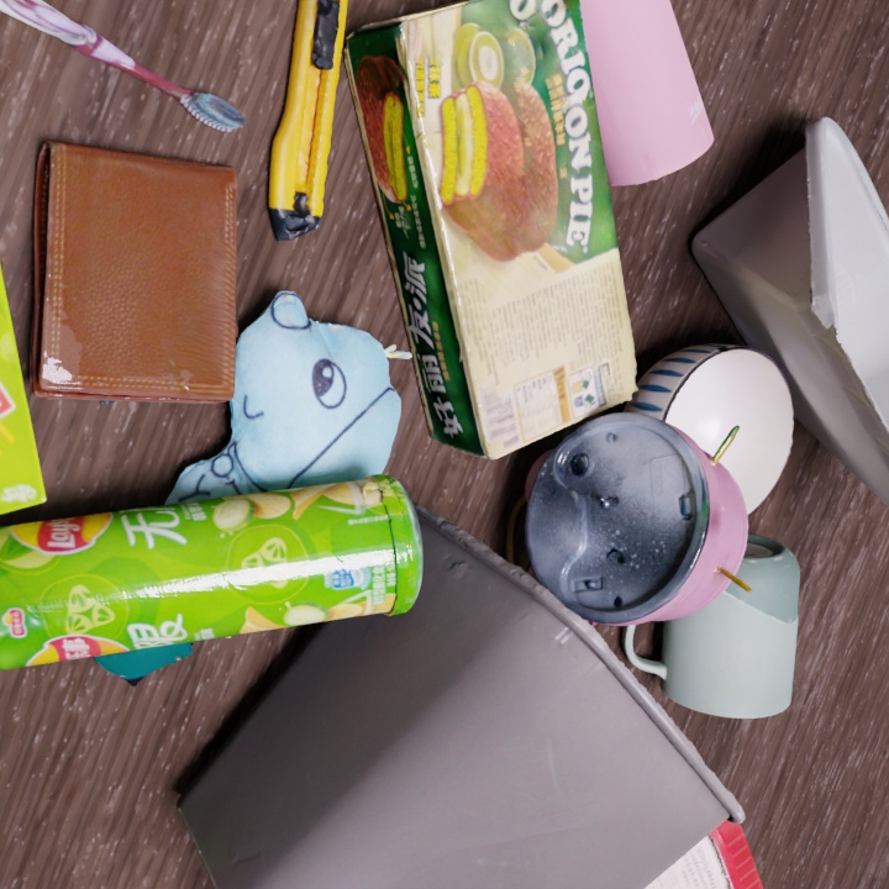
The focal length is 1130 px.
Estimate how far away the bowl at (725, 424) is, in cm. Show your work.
Opposite edges: (642, 374), (775, 486)
True size ≈ 11.0 cm
Size in pixels = √((775 − 642)² + (486 − 374)²) = 174 px
Depth = focal length × true size ÷ size in pixels = 1130 × 11.0 ÷ 174 = 71.4 cm
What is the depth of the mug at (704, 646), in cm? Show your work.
Opposite edges: (750, 535), (750, 719)
True size ≈ 12.4 cm
Size in pixels = 719 − 535 = 184 px
Depth = focal length × true size ÷ size in pixels = 1130 × 12.4 ÷ 184 = 76.2 cm
